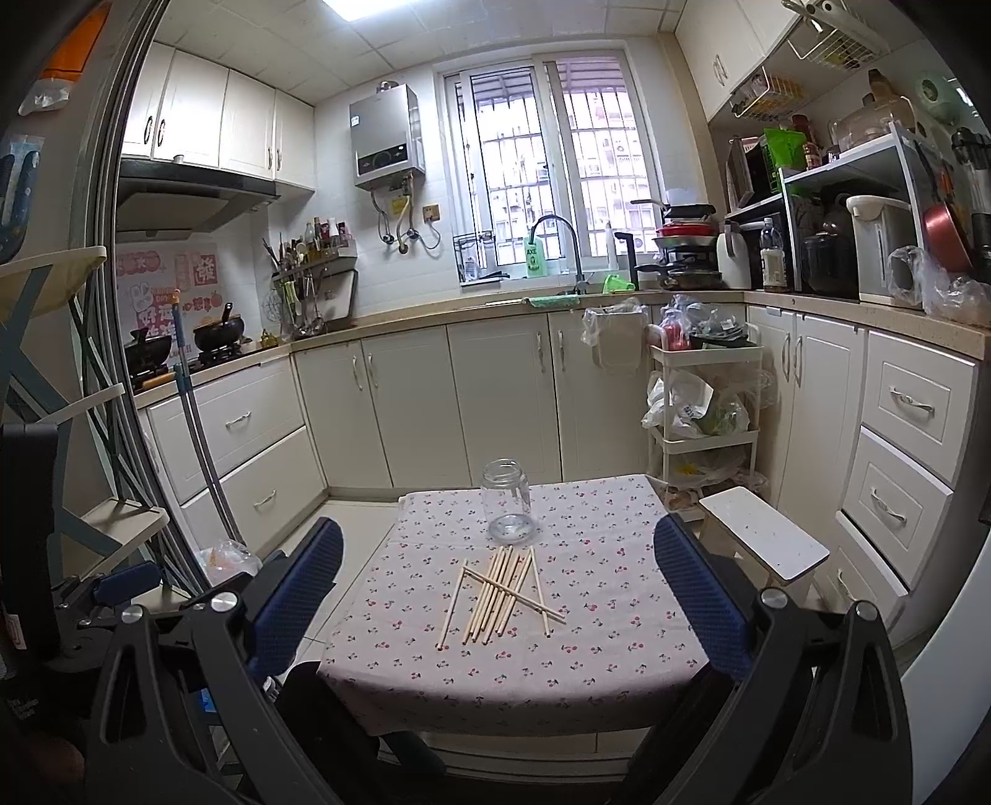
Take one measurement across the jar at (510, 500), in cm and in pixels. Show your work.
True span ~ 8.4 cm
Edge pixels: (483, 506), (529, 497)
Span in the image = sqrt((529 - 483)**2 + (506 - 497)**2) = 47 px
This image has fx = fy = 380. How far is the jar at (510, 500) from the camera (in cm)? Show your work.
Depth = focal length * true span / span in the image = 380 * 8.4 / 47 = 67.9 cm
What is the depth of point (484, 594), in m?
0.525
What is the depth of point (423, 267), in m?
1.905
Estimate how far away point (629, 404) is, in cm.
136.7
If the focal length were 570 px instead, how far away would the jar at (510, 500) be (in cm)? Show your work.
Depth = focal length * true span / span in the image = 570 * 8.4 / 47 = 101.9 cm
